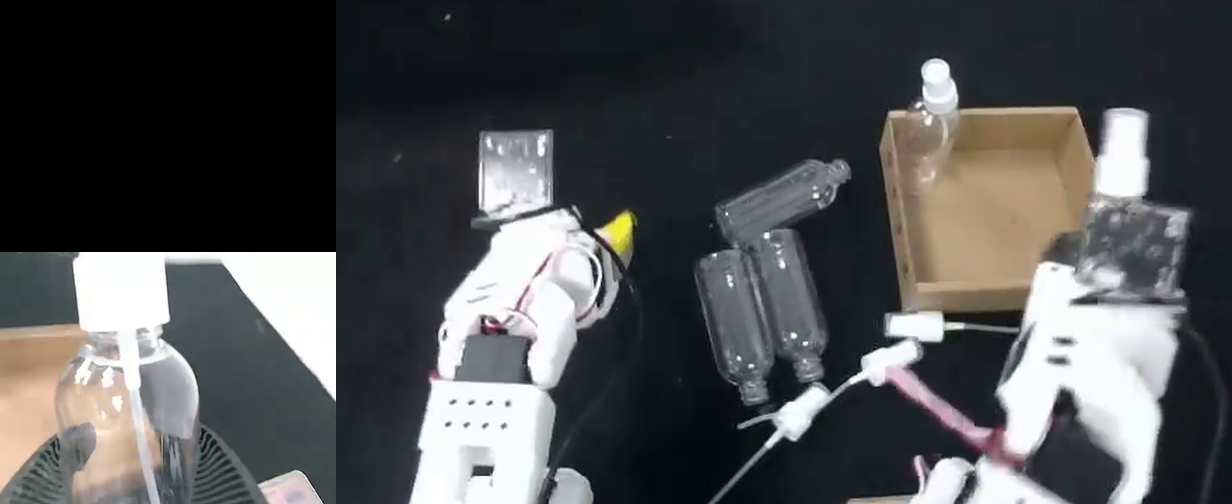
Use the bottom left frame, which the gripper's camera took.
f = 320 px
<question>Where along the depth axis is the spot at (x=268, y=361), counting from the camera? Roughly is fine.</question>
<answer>423 millimeters.</answer>
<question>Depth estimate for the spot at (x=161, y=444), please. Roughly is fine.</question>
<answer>93 millimeters.</answer>
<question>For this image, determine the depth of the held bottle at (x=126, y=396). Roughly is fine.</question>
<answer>88 millimeters.</answer>
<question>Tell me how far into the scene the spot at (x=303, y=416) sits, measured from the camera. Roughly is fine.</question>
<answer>388 millimeters.</answer>
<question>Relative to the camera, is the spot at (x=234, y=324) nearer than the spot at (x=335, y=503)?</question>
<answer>Nope.</answer>
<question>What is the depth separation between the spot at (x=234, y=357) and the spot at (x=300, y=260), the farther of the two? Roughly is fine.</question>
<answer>67 millimeters.</answer>
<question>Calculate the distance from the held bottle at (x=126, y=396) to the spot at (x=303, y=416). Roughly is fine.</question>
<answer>347 millimeters.</answer>
